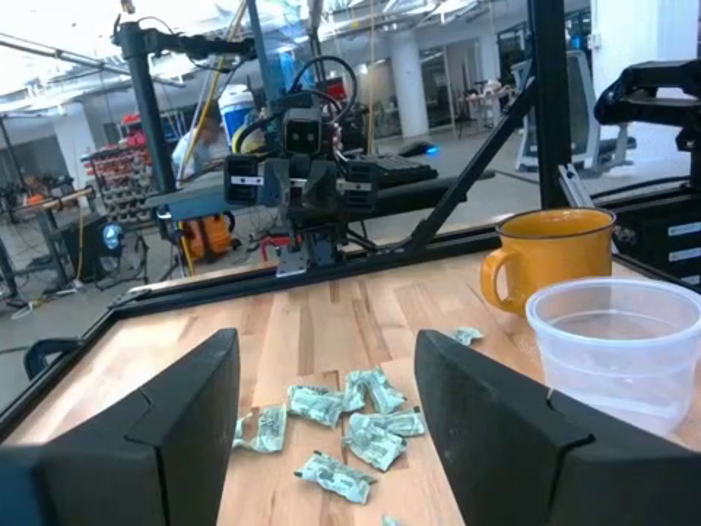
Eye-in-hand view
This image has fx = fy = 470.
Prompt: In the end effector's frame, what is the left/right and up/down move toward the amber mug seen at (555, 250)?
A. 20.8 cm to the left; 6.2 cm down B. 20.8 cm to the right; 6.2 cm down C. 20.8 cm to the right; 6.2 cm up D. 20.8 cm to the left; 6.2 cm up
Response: B

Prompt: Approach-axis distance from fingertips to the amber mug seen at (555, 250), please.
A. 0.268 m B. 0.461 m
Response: A

